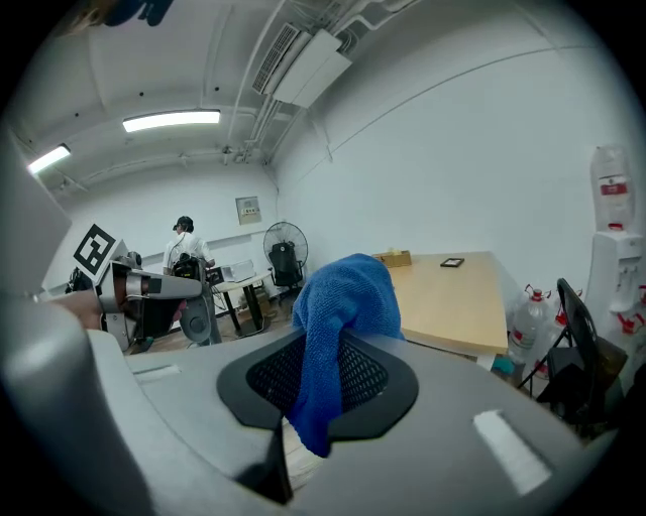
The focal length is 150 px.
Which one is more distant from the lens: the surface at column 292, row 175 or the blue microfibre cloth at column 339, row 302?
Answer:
The surface at column 292, row 175
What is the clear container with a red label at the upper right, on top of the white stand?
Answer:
A large water bottle
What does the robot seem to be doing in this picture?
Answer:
Holding or moving a blue cloth
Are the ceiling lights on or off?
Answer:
On
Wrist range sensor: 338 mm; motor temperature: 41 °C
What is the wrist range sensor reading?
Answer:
338 mm
